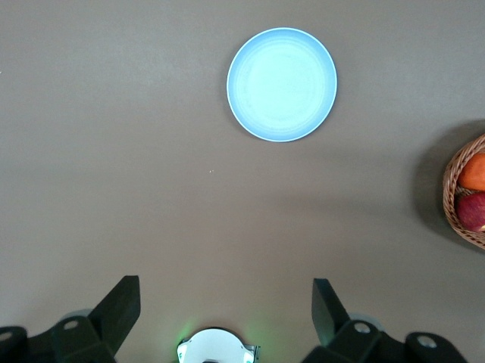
Which side edge of the frame is the red apple farthest from: right or left?
left
With col = 1 - int(2 * x / width), which index would the red apple get, column 0 or column 1?
column 0
